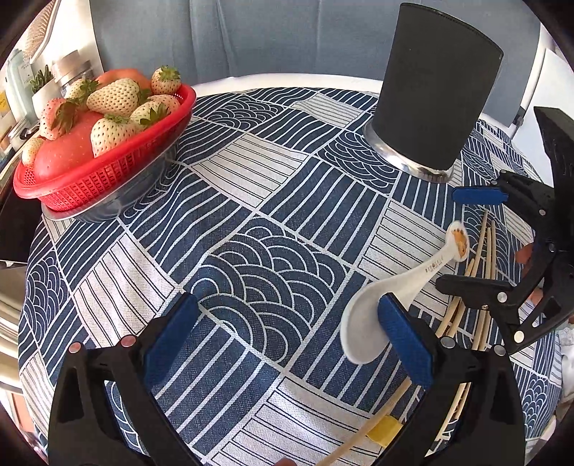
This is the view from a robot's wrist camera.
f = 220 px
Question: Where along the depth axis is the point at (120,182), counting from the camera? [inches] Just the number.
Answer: 4.1

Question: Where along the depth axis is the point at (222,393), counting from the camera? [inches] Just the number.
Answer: 3.4

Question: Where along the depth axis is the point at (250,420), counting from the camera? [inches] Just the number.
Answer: 3.1

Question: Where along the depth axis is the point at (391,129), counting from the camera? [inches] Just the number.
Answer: 7.0

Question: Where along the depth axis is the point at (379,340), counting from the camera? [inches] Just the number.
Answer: 4.1

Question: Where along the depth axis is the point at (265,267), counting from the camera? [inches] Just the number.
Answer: 5.0

